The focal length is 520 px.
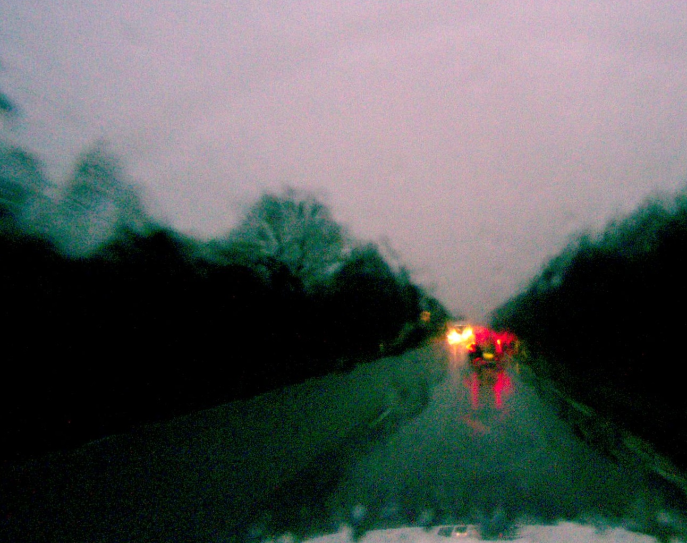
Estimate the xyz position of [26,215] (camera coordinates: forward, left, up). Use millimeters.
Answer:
(14525, 7147, 1166)

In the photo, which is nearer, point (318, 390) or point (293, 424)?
point (293, 424)

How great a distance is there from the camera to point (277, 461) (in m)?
6.56

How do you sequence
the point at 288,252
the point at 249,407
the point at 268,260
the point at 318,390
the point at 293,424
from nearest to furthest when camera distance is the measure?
the point at 293,424
the point at 249,407
the point at 318,390
the point at 268,260
the point at 288,252

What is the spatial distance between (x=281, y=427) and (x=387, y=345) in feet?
87.8

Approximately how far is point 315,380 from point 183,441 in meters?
10.4

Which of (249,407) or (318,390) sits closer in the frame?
(249,407)

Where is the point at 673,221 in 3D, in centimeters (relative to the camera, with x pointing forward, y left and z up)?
(2300, -1621, 261)

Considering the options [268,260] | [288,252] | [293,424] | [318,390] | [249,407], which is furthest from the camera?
[288,252]

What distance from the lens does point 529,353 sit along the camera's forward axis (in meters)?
32.2

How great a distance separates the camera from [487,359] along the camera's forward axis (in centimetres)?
2219

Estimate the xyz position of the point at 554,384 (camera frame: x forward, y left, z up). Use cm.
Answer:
(1334, -582, -311)

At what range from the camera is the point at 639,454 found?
5575 millimetres

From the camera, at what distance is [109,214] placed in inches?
680

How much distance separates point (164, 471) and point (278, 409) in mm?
4997

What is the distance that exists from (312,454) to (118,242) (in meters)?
12.5

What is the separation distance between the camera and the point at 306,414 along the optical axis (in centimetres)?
1037

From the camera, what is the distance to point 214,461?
6.68 m

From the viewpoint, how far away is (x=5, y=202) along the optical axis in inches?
543

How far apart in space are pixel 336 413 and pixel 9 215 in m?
9.29

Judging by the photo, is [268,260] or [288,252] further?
[288,252]

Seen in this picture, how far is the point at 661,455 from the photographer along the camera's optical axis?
215 inches

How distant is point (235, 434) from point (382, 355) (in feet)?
87.5
